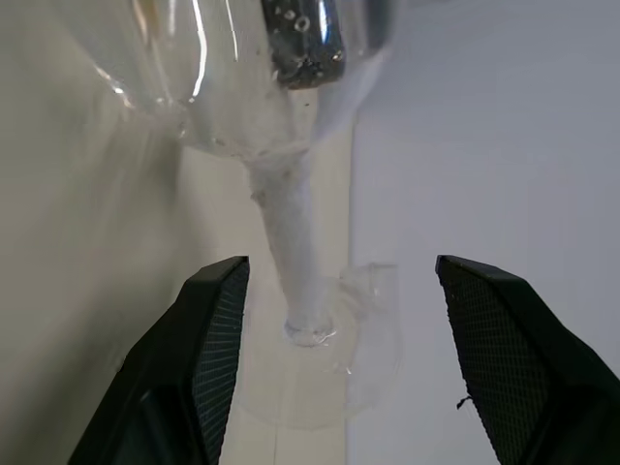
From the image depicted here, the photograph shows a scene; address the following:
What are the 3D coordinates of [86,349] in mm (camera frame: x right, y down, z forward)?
(-51, 26, 88)

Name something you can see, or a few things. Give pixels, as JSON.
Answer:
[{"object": "thin stem", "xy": [290, 233]}]

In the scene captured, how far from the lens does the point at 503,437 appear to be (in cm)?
6.9

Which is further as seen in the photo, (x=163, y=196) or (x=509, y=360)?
(x=163, y=196)

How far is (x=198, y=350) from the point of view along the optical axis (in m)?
0.064

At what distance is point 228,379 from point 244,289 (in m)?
0.021

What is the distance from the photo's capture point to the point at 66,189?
87mm

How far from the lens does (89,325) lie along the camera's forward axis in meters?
0.090

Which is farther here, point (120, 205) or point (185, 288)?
point (120, 205)

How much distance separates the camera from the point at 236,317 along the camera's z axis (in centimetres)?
8.5

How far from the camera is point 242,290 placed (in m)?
0.089

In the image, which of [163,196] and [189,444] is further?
[163,196]

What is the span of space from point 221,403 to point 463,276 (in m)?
0.060

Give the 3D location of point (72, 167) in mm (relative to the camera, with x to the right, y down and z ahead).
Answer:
(-55, -16, 88)

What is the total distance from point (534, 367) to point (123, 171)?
0.341 feet

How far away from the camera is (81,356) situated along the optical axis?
87 mm

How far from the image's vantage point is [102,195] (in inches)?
3.81

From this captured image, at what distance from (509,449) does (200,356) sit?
5.7 centimetres
